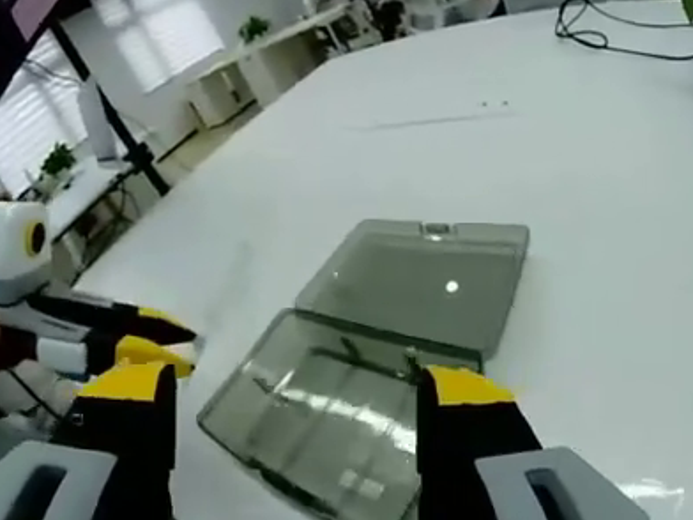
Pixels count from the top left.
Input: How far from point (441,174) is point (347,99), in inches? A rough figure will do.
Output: about 17 in
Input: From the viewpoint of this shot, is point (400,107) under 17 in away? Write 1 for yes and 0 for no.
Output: 0
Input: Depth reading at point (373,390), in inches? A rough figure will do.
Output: about 10 in
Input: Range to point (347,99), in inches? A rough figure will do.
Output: about 30 in
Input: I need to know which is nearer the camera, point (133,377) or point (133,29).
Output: point (133,377)
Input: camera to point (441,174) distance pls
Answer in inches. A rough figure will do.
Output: about 16 in
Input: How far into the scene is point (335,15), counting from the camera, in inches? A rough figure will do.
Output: about 121 in
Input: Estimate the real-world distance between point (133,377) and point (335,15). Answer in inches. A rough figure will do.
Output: about 150 in
